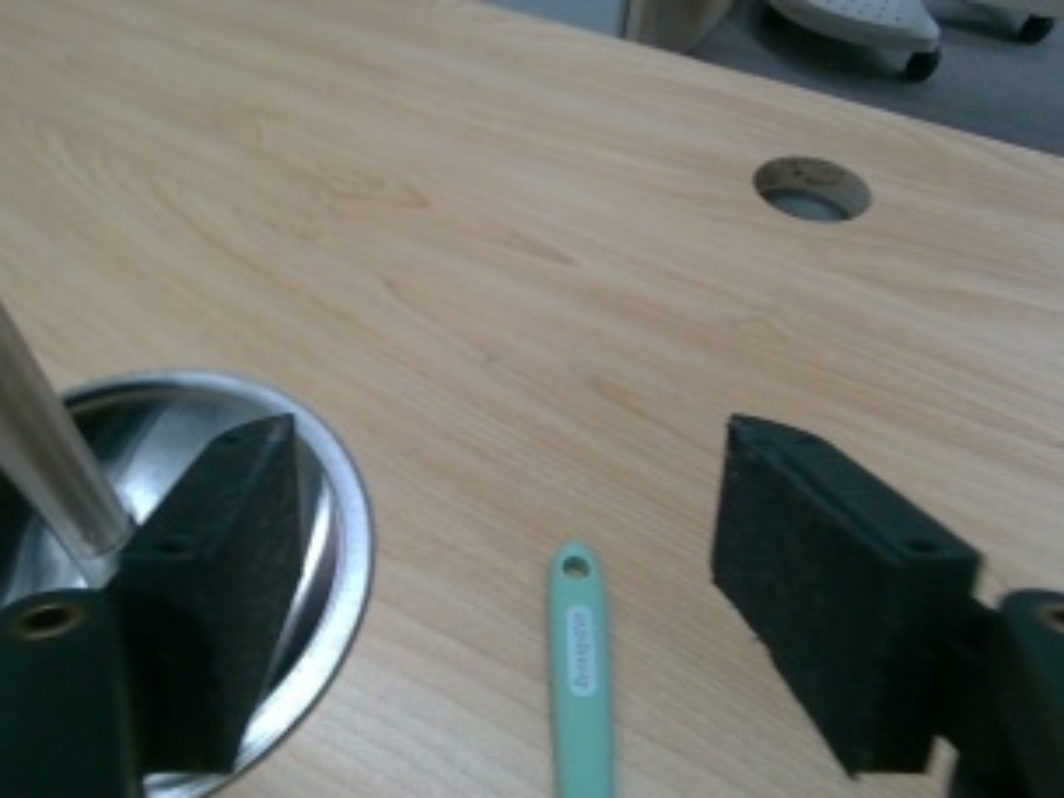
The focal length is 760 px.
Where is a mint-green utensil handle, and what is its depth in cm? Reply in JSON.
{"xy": [579, 603], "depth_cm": 20.2}
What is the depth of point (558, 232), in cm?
31.5
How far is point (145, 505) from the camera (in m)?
0.23
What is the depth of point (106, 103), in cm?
39.2
